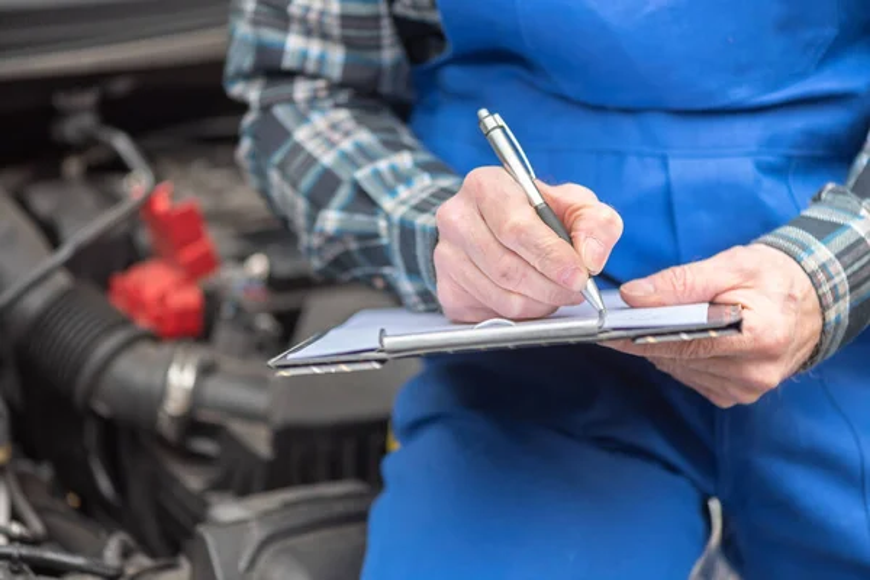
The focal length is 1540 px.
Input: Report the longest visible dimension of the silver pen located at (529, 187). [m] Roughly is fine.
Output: 0.13 m
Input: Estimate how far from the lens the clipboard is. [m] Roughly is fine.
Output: 0.76 m
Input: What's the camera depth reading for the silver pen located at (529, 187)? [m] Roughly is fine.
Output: 0.82 m
